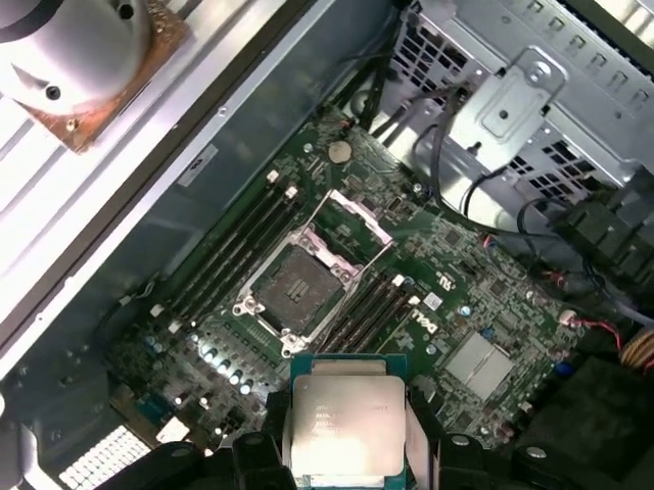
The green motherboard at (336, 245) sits 14 inches from the camera.
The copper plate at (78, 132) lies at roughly 14 inches from the camera.
